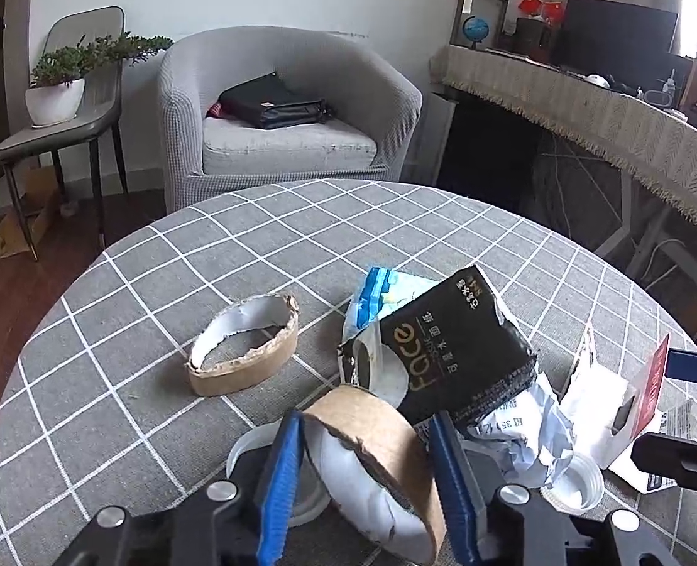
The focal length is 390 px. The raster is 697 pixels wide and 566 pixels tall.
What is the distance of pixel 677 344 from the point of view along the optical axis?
0.229 metres

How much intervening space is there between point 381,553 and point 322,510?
0.089 ft

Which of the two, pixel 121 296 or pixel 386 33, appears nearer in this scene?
pixel 121 296

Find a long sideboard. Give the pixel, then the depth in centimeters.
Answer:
(652,151), 62.0 centimeters

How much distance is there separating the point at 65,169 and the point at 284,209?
5.188ft

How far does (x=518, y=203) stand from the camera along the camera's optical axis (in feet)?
5.389

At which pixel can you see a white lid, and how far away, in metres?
[310,495], 0.126 metres

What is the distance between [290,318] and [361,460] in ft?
0.302

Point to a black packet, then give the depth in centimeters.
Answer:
(457, 358), 13.5 centimeters

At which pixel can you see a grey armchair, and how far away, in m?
[281,113], 1.054 m

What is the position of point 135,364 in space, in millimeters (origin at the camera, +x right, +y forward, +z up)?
(-102, 162, -37)

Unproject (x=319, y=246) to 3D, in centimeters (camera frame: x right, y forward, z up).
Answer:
(-2.0, 26.2, 2.5)

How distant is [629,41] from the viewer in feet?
2.964

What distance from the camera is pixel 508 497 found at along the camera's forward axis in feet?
0.224

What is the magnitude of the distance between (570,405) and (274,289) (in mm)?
177

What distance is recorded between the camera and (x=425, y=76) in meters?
1.490

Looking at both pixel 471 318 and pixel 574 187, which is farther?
pixel 574 187

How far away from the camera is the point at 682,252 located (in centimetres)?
76.8

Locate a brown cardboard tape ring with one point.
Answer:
(376, 465)

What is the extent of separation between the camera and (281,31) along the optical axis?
119.5 cm

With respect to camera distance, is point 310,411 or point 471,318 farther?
point 471,318

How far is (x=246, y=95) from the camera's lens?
111.9 cm
